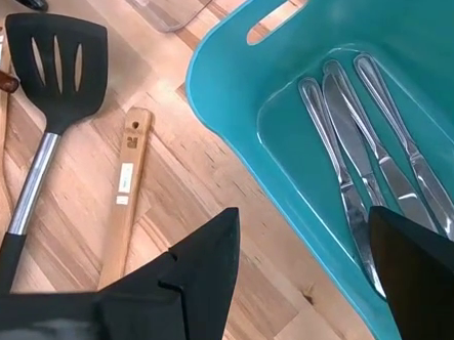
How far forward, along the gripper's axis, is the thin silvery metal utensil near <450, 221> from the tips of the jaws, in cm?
15.8 centimeters.

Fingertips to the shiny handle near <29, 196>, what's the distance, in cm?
34.7 centimeters.

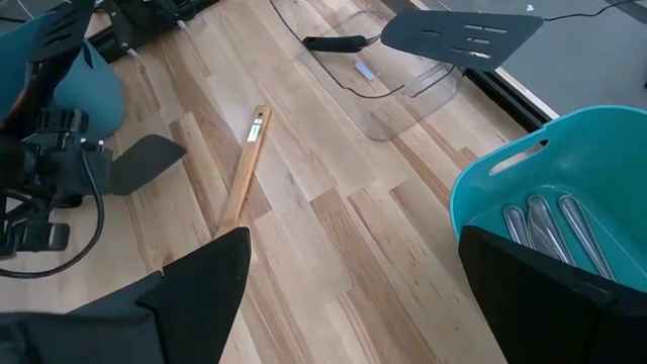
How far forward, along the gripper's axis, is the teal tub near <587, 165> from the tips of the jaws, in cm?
21.3 centimeters.

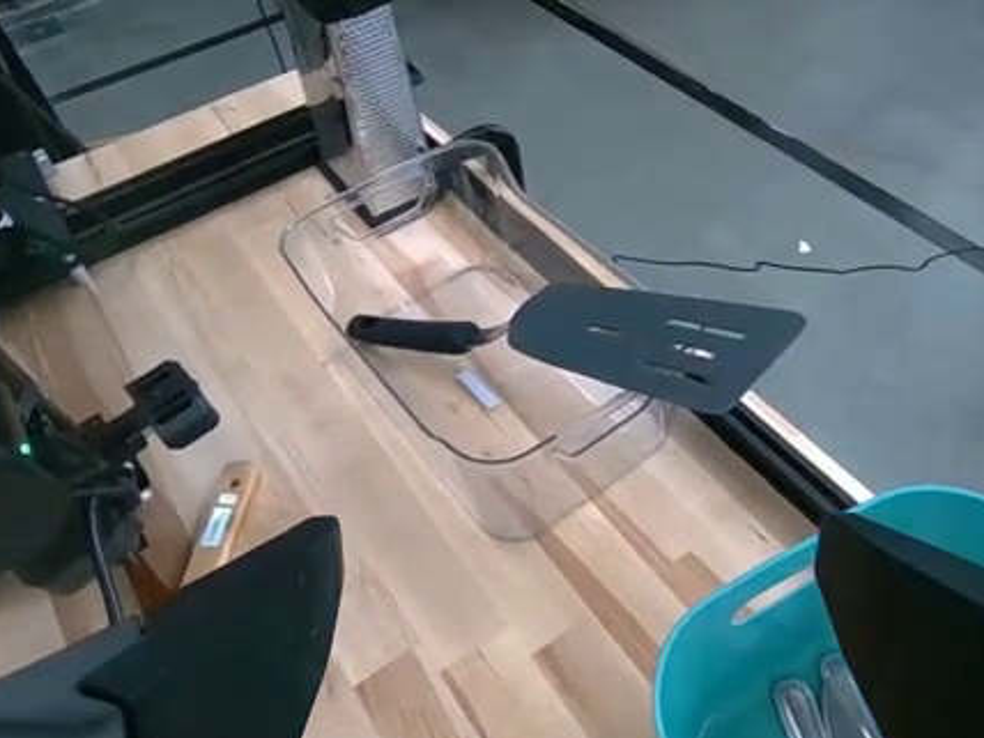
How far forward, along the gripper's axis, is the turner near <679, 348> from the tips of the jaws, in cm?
28.5 centimeters.

